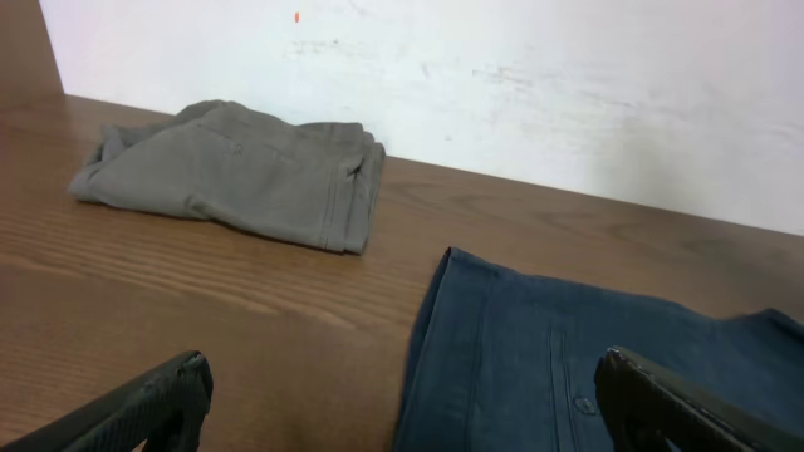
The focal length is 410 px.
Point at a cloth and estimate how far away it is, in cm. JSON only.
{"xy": [244, 170], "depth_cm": 43.2}
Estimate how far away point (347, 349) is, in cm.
29.7
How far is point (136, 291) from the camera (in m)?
0.308
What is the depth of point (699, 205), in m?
0.597
